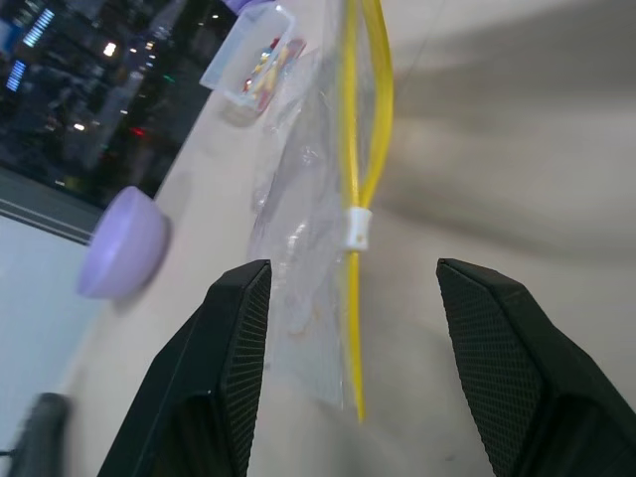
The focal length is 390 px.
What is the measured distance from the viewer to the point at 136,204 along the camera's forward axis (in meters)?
0.41

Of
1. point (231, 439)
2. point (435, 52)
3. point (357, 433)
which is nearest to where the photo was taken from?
point (231, 439)

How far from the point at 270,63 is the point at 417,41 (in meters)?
0.20

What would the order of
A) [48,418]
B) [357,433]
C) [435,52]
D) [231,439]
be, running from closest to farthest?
[231,439]
[357,433]
[435,52]
[48,418]

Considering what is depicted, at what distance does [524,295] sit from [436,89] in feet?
0.57

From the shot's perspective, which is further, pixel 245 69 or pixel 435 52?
pixel 245 69

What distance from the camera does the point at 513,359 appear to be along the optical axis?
6.6cm

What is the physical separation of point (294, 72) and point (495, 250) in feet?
0.96

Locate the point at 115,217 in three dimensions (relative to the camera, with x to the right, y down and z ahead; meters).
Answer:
(-0.239, -0.030, 0.461)

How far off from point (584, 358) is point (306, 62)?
1.191 feet

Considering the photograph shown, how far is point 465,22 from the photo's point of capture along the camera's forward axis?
22.3 centimetres

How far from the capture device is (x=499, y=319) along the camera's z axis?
0.07 meters

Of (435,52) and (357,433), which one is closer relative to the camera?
(357,433)

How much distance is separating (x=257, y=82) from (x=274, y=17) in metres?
0.08

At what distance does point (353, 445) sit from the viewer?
6.38 inches

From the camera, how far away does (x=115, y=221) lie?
1.506 feet

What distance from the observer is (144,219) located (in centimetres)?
41.2

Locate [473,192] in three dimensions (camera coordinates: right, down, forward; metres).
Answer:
(0.068, -0.022, 0.172)

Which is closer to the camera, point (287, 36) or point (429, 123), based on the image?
point (429, 123)

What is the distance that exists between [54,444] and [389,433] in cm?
37.9

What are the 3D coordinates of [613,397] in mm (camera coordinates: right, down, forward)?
(44, 23, 58)

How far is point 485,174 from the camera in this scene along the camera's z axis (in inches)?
6.76

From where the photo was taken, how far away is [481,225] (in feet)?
0.53
